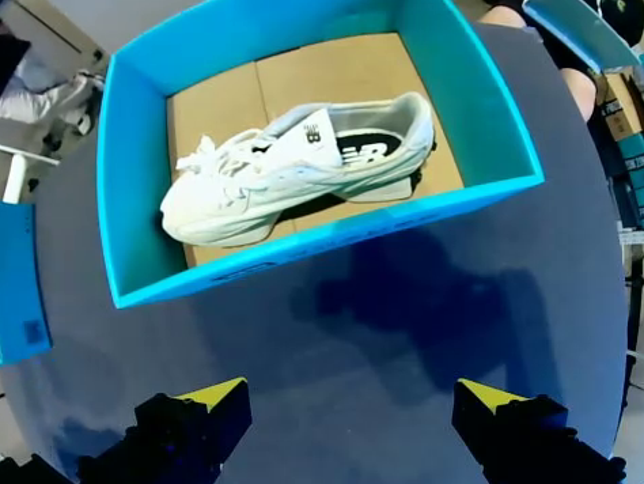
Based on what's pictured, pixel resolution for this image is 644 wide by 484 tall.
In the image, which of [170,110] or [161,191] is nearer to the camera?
[161,191]

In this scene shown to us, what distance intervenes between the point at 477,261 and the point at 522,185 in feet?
0.501

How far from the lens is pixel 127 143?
0.816 feet

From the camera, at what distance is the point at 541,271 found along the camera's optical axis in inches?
11.91

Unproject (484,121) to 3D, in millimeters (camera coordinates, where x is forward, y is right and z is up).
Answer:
(231, 154, 125)

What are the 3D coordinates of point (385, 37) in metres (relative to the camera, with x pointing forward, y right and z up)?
(0.339, 0.082, 0.309)

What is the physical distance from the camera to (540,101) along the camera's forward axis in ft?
1.060

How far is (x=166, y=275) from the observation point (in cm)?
28.0

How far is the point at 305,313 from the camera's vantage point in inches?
12.58

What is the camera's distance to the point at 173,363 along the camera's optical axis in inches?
12.83

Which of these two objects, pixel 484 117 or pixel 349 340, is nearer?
pixel 484 117

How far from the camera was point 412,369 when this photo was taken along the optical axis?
1.001 feet

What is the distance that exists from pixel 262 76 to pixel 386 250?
289mm

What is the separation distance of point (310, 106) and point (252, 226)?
127 mm

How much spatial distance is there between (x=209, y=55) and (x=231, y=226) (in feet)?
0.815

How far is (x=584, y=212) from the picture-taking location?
303 millimetres

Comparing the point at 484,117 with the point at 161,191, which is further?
the point at 161,191
